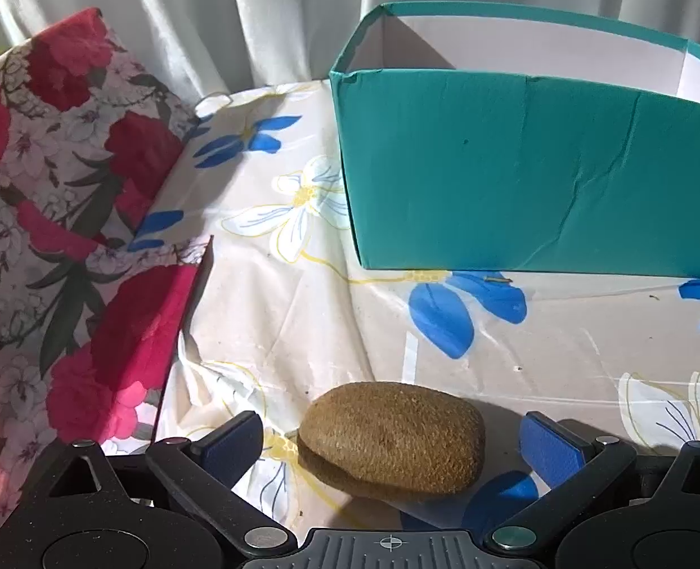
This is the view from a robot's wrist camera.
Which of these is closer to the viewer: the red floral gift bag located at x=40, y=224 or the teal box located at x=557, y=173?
Closer: the teal box
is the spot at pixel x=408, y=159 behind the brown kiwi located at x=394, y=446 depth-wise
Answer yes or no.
Yes
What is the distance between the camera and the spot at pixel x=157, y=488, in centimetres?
Depth: 8.4 centimetres.
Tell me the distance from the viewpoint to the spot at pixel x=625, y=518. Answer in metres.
The camera is 0.053 metres from the spot at pixel x=625, y=518.
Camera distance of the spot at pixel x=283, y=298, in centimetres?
Looks like 22.4 centimetres.
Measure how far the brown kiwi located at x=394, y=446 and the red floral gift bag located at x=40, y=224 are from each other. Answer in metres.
0.277 metres
